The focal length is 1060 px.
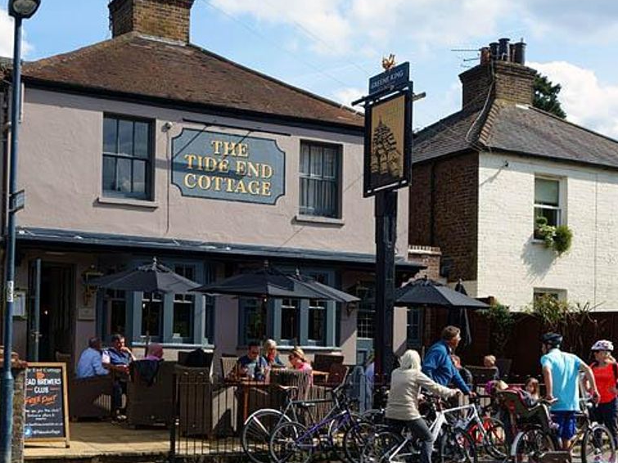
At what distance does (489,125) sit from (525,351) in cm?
604

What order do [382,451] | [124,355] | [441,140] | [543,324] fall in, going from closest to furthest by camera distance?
[382,451] → [124,355] → [543,324] → [441,140]

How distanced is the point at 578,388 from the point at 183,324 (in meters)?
8.82

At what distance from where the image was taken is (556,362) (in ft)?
42.0

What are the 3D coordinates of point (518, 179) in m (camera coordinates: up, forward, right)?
(1.23, 24.93, 4.94)

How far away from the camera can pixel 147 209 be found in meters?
19.6

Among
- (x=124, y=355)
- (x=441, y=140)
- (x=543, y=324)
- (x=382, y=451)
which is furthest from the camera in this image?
(x=441, y=140)

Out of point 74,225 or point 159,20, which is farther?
point 159,20

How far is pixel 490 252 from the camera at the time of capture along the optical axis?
24.2 metres

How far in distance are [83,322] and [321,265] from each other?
4935 mm

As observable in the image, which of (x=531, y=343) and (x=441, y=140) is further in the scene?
(x=441, y=140)

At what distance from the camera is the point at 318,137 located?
21.6 meters

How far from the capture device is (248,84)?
2208cm

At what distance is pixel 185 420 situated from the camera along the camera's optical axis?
13864mm

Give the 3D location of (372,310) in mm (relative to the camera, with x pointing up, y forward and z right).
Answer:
(-1696, 22696, 1353)

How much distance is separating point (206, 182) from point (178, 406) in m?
7.41

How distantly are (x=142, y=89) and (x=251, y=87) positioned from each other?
293 centimetres

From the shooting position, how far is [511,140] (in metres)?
25.3

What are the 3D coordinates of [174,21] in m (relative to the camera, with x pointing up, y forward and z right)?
(4.46, 22.43, -2.85)

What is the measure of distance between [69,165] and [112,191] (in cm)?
100

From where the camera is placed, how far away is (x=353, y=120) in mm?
22104

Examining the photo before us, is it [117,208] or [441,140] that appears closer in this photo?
[117,208]

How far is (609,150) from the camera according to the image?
2718 cm
